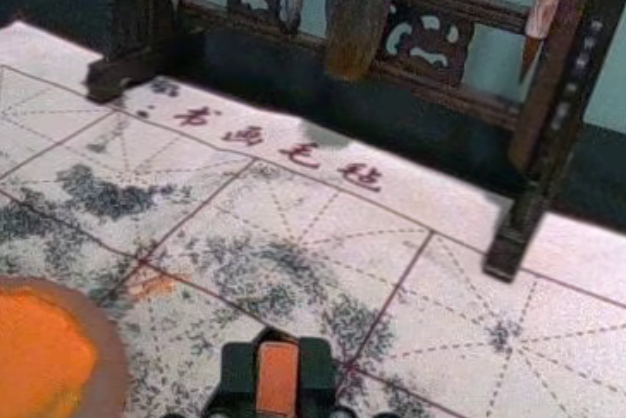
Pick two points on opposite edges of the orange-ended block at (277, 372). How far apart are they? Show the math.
Actual size ~ 1.6 cm
Opposite edges: (276, 413), (279, 342)
Size in the image = sqrt((279 - 276)**2 + (413 - 342)**2) = 71 px
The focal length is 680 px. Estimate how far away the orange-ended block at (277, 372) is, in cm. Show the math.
Depth = focal length * actual size / size in the image = 680 * 1.6 / 71 = 15.3 cm
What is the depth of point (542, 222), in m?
0.338
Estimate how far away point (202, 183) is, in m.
0.350
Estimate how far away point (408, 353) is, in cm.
26.1
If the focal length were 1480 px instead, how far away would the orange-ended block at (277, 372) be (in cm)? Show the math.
Depth = focal length * actual size / size in the image = 1480 * 1.6 / 71 = 33.4 cm
